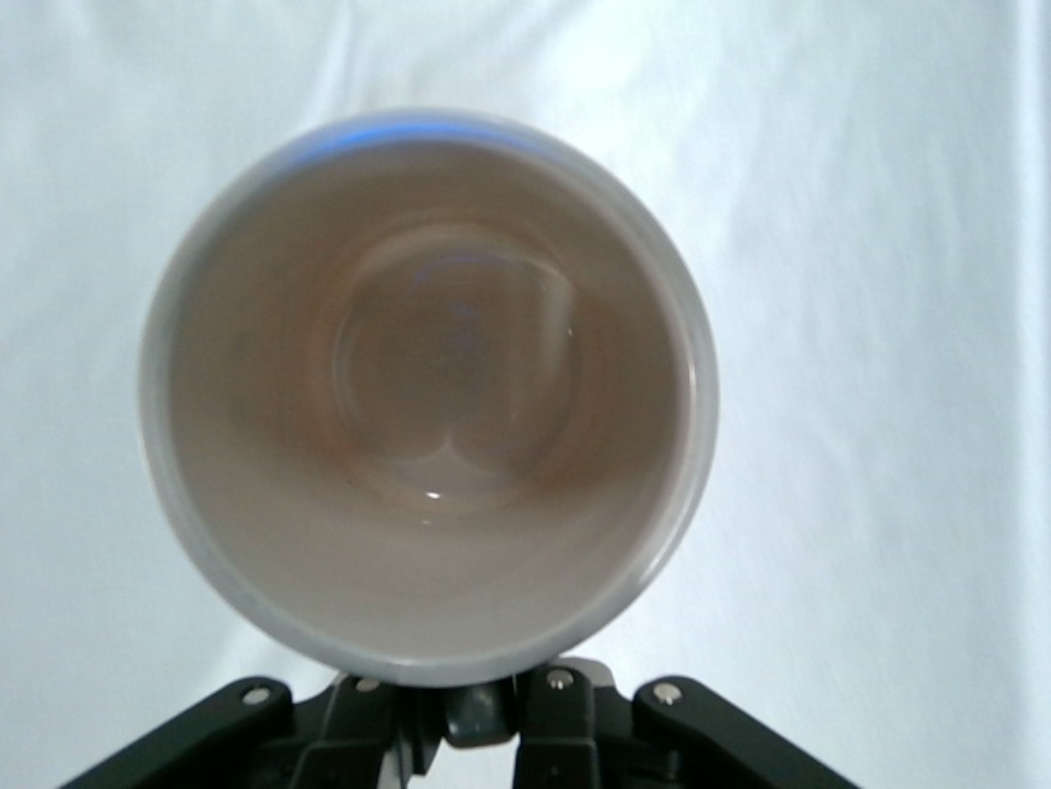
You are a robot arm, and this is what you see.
The white mug @ (429, 390) is approximately 11.4 cm in width.
Seen from the camera, the white mug @ (429, 390) lies at a depth of 18.3 cm.
